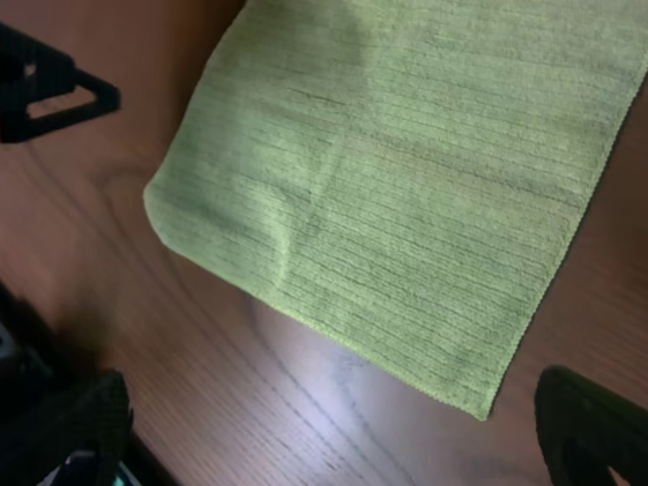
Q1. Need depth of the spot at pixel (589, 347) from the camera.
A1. 23.2 cm.

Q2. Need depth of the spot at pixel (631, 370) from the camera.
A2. 22.3 cm.

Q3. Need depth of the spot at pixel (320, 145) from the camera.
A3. 31.7 cm.

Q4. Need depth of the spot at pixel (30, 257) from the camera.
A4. 46.3 cm.

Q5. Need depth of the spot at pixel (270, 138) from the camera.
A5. 33.7 cm.

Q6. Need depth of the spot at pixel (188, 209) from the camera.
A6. 36.5 cm.

